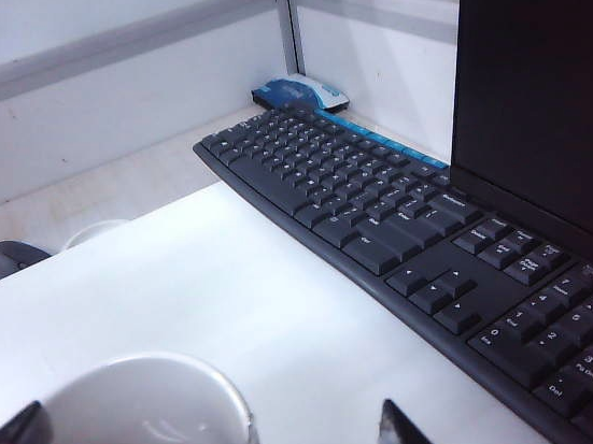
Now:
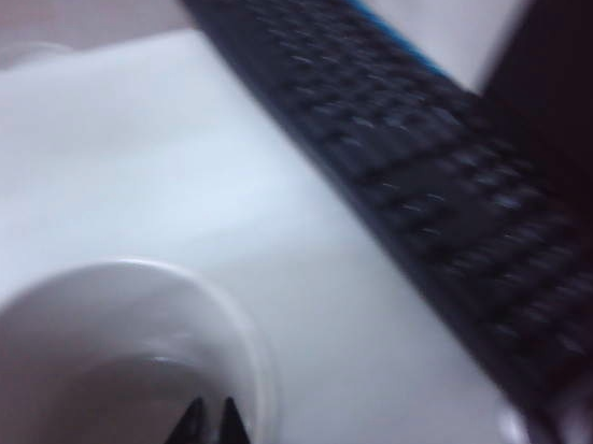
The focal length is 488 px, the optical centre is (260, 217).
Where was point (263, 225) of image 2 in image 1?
[299, 333]
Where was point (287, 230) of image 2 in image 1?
[323, 334]
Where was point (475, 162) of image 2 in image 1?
[491, 236]
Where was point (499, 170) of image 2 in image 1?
[518, 238]
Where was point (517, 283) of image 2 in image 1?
[557, 341]
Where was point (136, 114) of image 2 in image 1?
[179, 259]
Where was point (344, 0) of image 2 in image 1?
[347, 129]
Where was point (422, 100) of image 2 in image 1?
[425, 192]
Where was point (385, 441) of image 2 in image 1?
out of view
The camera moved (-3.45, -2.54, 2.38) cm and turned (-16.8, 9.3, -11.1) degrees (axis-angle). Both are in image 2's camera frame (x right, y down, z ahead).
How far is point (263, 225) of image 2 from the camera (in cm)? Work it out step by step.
Match in image 1: (299, 333)
Lens distortion: small
Corrected for the turn = (299, 333) rotated by (16.8, -9.3, 11.1) degrees = (211, 186)
Disparity in x = 211 - 263 = -52 px
Pixels from centre = 211 - 260 = -49 px
Depth = (focal length × move right - pixels from centre × move ahead) / disparity = (488 × (-3.45) - (-49) × 2.38) / (-52) = (-1683.6 - (-116.62)) / (-52) = -1566.98 / (-52) = 30.1 cm
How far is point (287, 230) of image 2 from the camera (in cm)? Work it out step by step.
Match in image 1: (323, 334)
Lens distortion: small
Corrected for the turn = (323, 334) rotated by (16.8, -9.3, 11.1) degrees = (233, 191)
Disparity in x = 233 - 287 = -54 px
Pixels from centre = 233 - 260 = -27 px
Depth = (focal length × move right - pixels from centre × move ahead) / disparity = (488 × (-3.45) - (-27) × 2.38) / (-54) = (-1683.6 - (-64.26)) / (-54) = -1619.34 / (-54) = 30.0 cm
